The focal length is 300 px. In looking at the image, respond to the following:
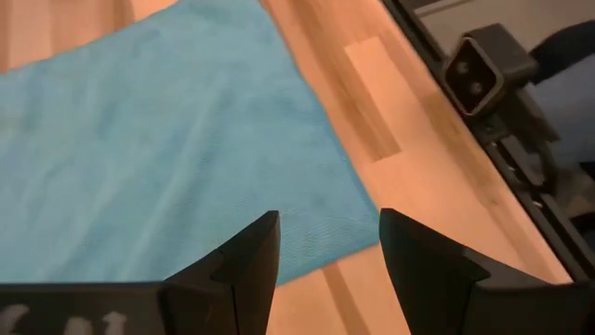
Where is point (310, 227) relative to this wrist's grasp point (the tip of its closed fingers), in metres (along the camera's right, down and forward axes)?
(-0.002, 0.021, 0.102)

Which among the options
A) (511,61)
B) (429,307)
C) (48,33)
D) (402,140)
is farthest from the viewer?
(48,33)

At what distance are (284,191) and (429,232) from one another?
5.80 inches

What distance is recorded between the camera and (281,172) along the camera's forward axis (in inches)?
9.03

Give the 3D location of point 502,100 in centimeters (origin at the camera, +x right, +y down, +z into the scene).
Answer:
(13.3, -4.6, 19.6)

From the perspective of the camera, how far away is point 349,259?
0.201 metres

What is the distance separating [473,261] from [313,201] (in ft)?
0.509

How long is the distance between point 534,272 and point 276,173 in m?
0.182

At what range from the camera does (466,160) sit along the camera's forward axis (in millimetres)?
220

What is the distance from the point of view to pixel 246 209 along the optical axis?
0.220 m

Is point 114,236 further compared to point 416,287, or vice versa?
point 114,236

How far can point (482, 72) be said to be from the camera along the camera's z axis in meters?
0.196

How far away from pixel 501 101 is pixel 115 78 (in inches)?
12.47

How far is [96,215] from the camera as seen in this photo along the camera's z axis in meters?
0.229

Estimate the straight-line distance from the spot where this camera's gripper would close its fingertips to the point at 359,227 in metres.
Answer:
0.106

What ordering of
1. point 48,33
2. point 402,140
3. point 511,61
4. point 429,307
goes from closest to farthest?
point 429,307 → point 511,61 → point 402,140 → point 48,33

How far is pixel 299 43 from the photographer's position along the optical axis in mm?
277

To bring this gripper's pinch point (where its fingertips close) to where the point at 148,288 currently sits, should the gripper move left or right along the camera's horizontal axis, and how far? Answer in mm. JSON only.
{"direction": "left", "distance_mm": 28}

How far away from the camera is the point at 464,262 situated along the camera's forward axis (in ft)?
0.215

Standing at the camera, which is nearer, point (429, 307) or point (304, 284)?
point (429, 307)

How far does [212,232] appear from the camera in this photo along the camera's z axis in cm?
21.6

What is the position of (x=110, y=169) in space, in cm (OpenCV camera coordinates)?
(-15.5, -0.1, 24.3)

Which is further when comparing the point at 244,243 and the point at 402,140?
the point at 402,140

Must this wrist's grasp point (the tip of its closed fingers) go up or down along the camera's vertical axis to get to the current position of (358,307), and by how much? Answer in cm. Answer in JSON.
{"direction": "down", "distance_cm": 6.7}

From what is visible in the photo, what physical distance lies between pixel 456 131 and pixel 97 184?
0.938 ft

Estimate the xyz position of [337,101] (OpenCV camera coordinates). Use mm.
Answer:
(31, -57, 249)

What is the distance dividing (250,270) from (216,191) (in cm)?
16.8
